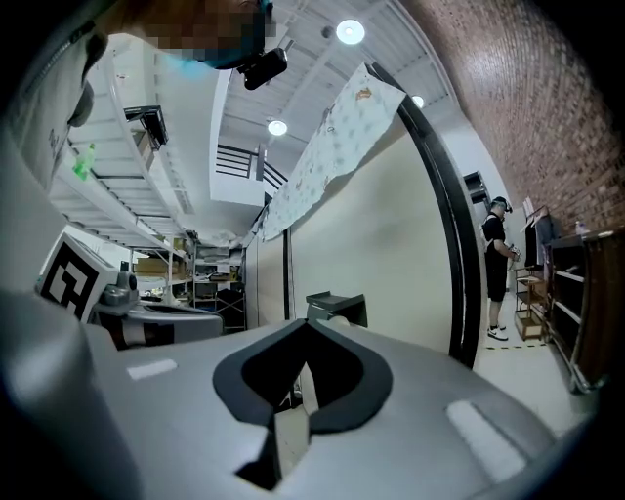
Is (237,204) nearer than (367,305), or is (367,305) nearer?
(367,305)

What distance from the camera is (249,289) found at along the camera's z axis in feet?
6.775

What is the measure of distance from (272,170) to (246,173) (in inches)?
24.48

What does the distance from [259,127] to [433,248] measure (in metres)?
5.226

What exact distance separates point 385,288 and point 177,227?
102.32 inches

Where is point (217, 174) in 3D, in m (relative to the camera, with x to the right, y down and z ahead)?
(-1.772, -1.384, 2.419)

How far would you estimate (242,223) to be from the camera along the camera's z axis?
3.269m

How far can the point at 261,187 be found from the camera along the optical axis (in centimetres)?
284.5

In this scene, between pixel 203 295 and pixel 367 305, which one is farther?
pixel 203 295

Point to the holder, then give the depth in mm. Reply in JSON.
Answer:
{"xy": [337, 308], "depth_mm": 340}

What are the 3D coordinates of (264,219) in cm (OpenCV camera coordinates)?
(-46.3, -27.5, 146.8)

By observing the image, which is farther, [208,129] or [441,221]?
[208,129]

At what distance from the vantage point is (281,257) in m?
1.042

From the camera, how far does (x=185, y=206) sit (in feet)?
8.505

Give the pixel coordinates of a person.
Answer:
(498, 269)

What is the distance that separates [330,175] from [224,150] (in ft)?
11.896

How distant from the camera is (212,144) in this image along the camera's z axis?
4.666 ft

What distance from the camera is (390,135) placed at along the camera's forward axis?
0.953 feet

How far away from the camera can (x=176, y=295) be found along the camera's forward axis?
196.6 cm
